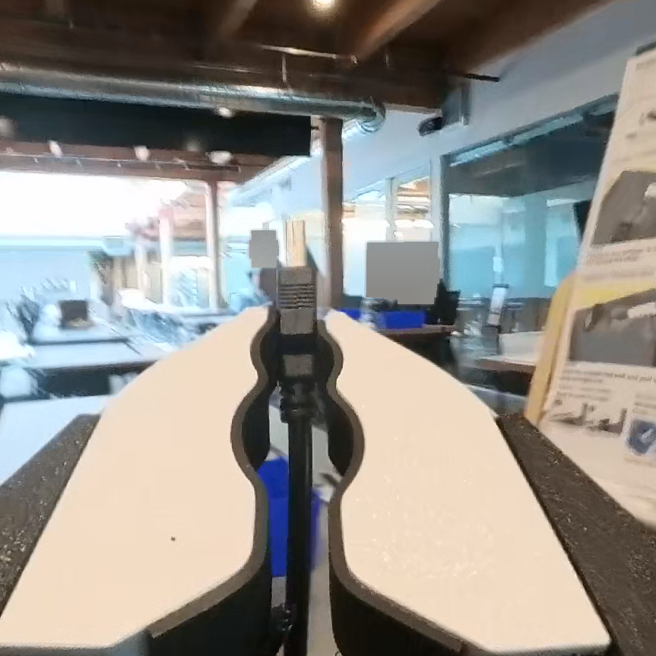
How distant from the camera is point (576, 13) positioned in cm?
487.0

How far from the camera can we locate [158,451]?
0.280ft

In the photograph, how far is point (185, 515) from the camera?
7.5 centimetres

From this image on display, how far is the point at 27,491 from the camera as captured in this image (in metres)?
0.078

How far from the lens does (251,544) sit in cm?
7.1

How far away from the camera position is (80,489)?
0.078m

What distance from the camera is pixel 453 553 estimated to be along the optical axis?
2.82 inches

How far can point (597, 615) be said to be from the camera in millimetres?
65
